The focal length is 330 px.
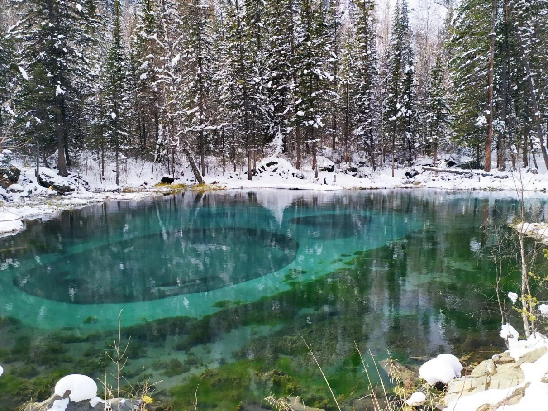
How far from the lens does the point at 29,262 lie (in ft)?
34.3

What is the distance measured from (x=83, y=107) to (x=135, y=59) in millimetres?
11704

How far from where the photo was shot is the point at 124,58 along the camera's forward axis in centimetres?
3484

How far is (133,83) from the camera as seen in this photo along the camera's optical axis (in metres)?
36.3

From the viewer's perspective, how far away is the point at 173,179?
32.7 m

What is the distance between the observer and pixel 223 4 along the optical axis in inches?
1619

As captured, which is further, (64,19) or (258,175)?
(258,175)

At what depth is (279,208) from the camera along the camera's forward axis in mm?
19595

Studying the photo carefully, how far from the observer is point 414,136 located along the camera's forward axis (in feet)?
123

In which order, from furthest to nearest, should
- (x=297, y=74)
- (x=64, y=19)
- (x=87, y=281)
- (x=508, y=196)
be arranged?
1. (x=297, y=74)
2. (x=64, y=19)
3. (x=508, y=196)
4. (x=87, y=281)

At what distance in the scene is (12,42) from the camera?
80.6 ft

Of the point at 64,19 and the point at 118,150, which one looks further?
the point at 118,150

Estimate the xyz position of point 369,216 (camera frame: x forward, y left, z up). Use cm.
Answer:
(1714, -500, -55)

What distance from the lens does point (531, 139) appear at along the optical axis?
25.9 meters

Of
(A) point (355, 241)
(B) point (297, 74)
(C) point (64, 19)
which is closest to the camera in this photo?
(A) point (355, 241)

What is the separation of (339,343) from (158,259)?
7.08 meters

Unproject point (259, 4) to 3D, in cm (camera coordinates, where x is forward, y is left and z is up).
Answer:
(3307, 149, 2013)

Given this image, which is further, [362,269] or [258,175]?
[258,175]

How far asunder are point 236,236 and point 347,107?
2728 cm

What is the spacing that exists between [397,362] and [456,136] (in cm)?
2723

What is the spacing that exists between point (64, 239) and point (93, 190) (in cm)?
1569

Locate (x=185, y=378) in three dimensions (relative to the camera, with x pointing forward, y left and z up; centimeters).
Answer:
(490, 133, -259)

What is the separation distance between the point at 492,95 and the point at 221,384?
86.8ft
